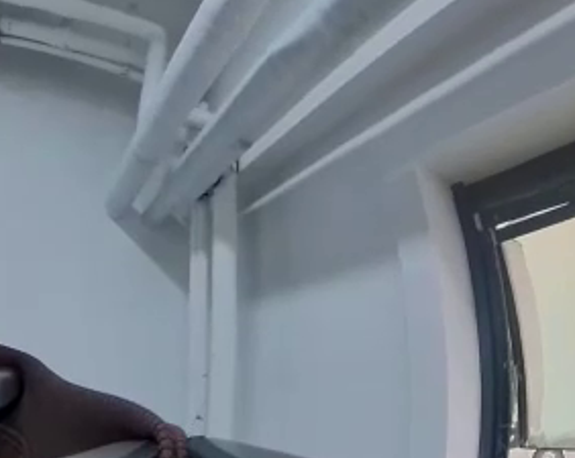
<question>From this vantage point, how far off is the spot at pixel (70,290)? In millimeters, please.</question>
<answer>1081 mm</answer>
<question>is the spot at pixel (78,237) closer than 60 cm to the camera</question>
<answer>nope</answer>
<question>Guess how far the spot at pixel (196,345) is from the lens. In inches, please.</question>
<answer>42.5 in</answer>
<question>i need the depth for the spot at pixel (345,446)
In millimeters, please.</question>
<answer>778 mm</answer>
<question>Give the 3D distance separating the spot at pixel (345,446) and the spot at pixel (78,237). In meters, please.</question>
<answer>1.343 m</answer>
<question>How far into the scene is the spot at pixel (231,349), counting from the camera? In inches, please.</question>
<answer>39.1 in</answer>
